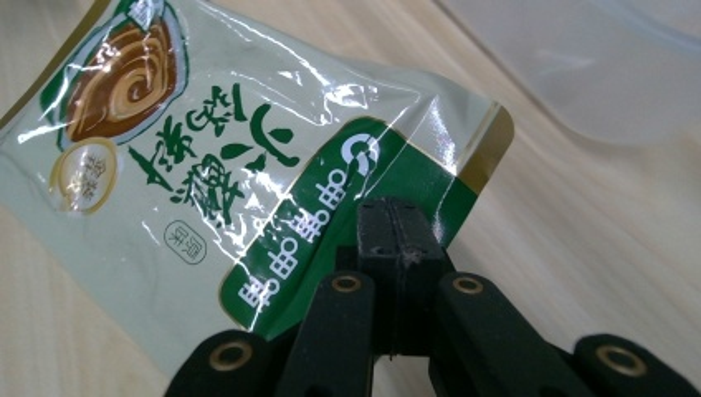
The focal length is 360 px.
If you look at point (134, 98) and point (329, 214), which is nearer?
point (329, 214)

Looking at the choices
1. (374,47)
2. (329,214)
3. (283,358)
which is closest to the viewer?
(283,358)

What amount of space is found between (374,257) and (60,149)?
14.3 centimetres

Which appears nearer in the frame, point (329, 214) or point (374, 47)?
point (329, 214)

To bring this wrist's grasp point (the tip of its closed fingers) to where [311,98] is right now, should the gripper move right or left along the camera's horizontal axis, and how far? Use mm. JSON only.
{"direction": "left", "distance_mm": 22}

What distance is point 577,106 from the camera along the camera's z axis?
0.377ft

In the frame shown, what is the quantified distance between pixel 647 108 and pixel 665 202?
3.2 centimetres

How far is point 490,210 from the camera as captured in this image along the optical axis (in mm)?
112

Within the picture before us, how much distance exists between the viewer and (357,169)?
0.100 m

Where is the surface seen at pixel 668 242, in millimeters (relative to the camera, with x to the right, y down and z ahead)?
(90, 12, 101)

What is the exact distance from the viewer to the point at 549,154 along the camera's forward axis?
11.5cm

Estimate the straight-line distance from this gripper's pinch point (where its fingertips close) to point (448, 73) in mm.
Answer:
58

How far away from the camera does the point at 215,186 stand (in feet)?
0.383

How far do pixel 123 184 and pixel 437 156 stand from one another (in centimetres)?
11.4

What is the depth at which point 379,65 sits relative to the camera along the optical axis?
119 millimetres

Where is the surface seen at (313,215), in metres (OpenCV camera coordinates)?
(-0.010, 0.005, 0.097)

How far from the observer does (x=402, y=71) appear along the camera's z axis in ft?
0.385

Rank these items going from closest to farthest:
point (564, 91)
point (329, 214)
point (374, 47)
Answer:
point (329, 214) → point (564, 91) → point (374, 47)

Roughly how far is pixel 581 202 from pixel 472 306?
0.068 metres

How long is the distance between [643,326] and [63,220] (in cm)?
19.2

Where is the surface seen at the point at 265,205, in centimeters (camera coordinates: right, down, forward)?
(-2.3, 0.2, 9.9)

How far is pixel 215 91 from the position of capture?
135 millimetres

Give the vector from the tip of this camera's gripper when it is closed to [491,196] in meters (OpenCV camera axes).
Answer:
(0.036, -0.007, 0.001)

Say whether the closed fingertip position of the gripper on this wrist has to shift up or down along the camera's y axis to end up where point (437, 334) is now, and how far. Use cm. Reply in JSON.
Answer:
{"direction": "down", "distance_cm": 2.1}

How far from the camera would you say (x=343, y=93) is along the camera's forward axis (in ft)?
0.385

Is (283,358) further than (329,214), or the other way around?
(329,214)
